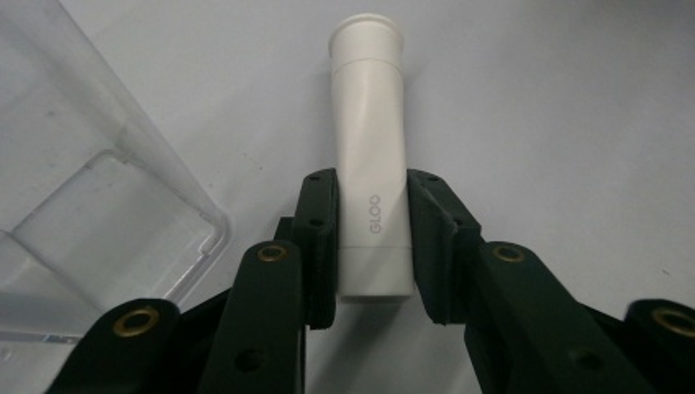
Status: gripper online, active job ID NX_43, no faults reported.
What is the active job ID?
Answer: NX_43
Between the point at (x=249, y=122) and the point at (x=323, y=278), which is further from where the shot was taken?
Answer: point at (x=249, y=122)
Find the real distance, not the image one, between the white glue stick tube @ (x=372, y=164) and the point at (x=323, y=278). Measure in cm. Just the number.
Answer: 3.2
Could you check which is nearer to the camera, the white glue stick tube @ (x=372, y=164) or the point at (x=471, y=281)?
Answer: point at (x=471, y=281)
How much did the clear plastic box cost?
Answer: Can't tell from the photo
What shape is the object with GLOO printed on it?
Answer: Roughly cylindrical
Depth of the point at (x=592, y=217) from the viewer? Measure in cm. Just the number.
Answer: 11.7
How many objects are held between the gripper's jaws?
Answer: One
